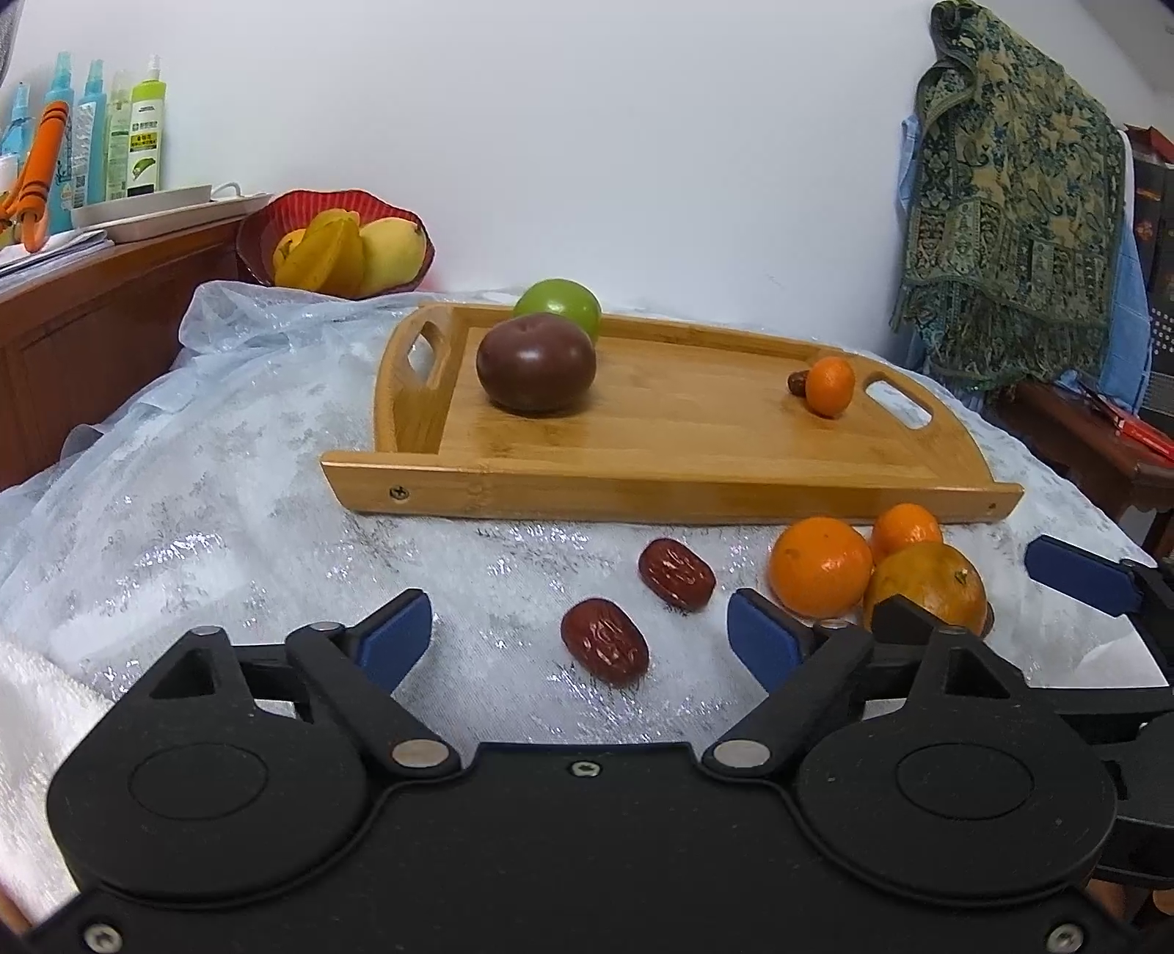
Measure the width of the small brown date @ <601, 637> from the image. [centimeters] 2.1 cm
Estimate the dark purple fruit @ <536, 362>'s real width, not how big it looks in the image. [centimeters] 6.4 cm
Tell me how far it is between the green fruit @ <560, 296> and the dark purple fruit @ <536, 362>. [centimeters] 8.0 cm
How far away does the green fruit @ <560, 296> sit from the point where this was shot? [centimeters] 33.5 cm
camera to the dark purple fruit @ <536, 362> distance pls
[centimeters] 27.7 cm
